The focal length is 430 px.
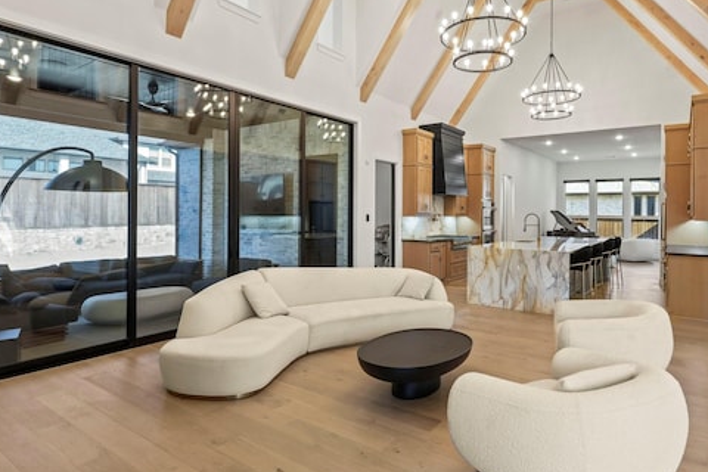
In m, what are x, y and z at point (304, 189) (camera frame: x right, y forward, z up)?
(-0.73, 6.64, 0.73)

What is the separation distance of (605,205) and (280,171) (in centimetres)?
1268

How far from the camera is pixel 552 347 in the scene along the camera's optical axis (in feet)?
14.3

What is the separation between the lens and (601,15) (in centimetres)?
874

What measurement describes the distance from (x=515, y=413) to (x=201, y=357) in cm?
234

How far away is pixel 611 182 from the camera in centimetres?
1413

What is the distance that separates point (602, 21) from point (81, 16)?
960 cm

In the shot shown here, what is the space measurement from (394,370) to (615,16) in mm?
9609

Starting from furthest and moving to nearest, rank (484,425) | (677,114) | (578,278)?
(677,114)
(578,278)
(484,425)

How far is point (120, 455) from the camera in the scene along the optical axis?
2644 millimetres

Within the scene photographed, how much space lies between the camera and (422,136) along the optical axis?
8.72 meters

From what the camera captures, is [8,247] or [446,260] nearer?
[8,247]

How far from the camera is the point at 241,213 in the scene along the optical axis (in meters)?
5.73

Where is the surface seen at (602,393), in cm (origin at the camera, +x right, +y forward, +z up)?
(105, 175, -66)

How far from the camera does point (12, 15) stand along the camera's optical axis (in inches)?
148

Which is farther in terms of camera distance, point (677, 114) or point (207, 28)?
point (677, 114)

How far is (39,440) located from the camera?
2.87 metres

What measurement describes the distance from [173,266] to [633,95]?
939 cm

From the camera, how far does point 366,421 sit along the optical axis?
9.69 feet

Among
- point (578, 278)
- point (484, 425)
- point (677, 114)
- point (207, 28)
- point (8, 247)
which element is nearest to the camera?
point (484, 425)

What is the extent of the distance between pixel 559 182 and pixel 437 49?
9.34 meters

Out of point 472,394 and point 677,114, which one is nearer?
point 472,394

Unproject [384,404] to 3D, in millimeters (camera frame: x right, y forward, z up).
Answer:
(235, 3192, -1231)
